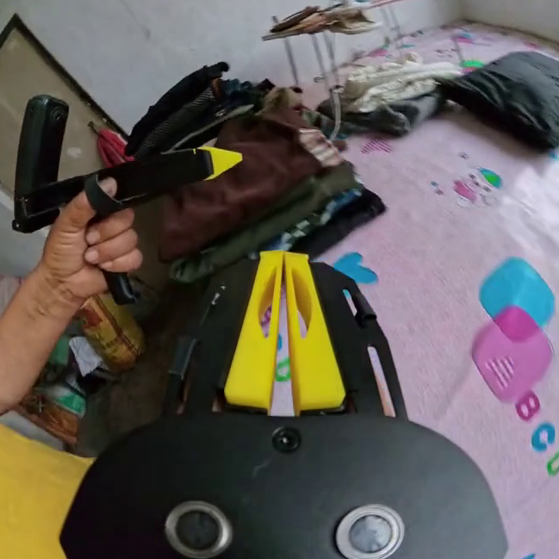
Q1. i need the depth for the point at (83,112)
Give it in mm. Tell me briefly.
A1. From where the picture was taken, the point at (83,112) is about 682 mm away.

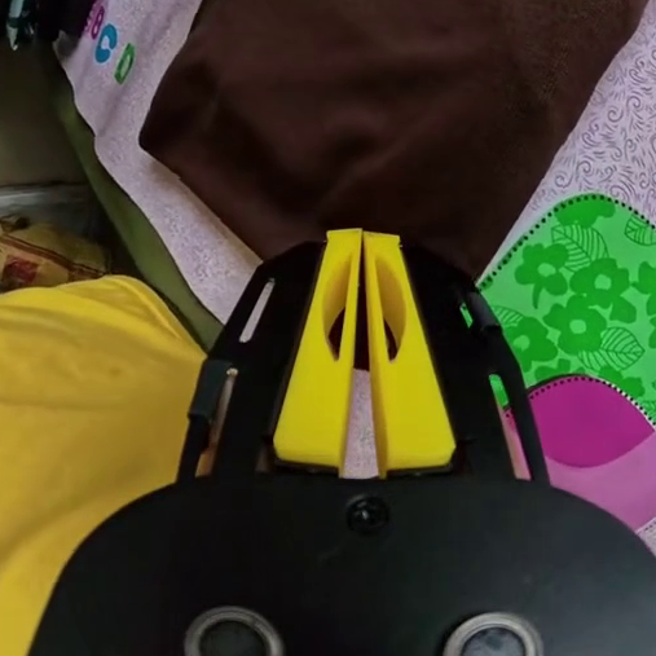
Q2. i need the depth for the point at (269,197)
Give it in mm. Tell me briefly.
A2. From where the picture was taken, the point at (269,197) is about 218 mm away.

